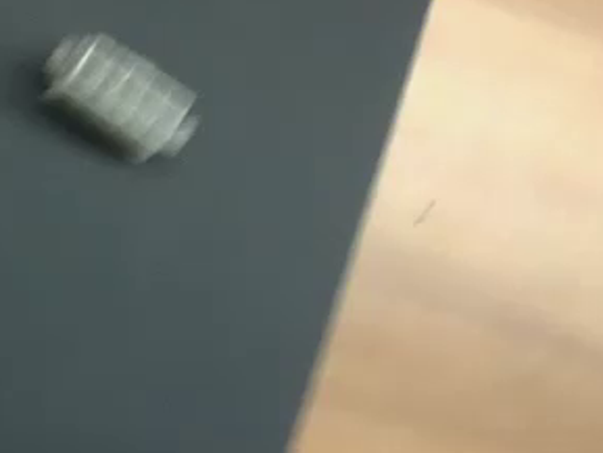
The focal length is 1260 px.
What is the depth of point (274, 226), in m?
0.272
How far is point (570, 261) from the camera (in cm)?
28.7
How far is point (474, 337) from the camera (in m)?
0.283
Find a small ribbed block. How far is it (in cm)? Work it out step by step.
Position in the image: (122, 97)
Opposite edges: (52, 49), (185, 143)
Size in pixels = √((185 − 52)² + (143 − 49)²) = 163 px
True size ≈ 3.3 cm
Distance = focal length × true size ÷ size in pixels = 1260 × 3.3 ÷ 163 = 25.5 cm
